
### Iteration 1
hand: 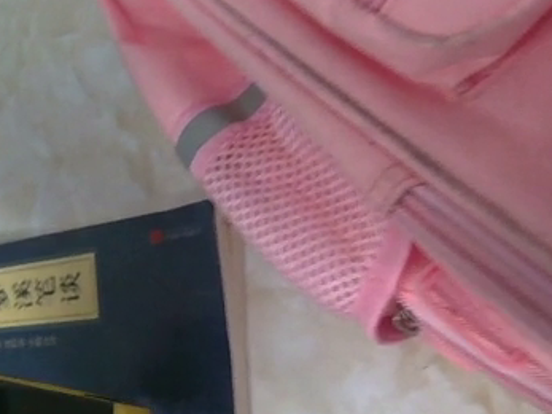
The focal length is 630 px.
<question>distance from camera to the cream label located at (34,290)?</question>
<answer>Around 32.9 centimetres</answer>
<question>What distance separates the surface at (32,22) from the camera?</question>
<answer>Around 37.7 centimetres</answer>
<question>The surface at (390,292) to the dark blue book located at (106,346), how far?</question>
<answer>Around 17.7 centimetres</answer>

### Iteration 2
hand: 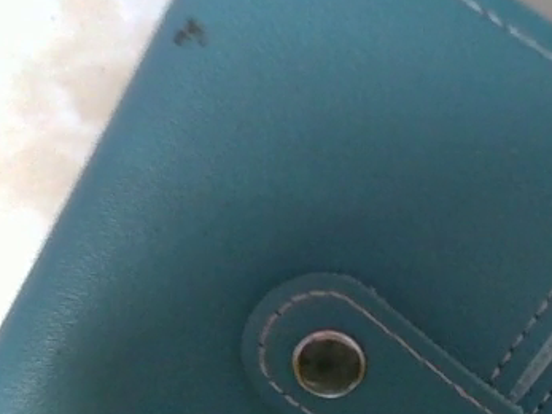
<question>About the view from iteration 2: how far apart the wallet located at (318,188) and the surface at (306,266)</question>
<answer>Around 1.0 centimetres</answer>
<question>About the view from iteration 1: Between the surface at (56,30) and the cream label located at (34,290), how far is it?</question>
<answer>Around 14.1 centimetres</answer>
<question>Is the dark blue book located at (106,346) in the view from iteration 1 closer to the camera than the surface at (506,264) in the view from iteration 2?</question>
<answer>No</answer>
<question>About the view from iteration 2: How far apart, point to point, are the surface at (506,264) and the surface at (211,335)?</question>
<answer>Around 4.1 centimetres</answer>
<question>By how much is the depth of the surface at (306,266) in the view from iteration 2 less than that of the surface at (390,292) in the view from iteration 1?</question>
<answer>8.1 centimetres</answer>
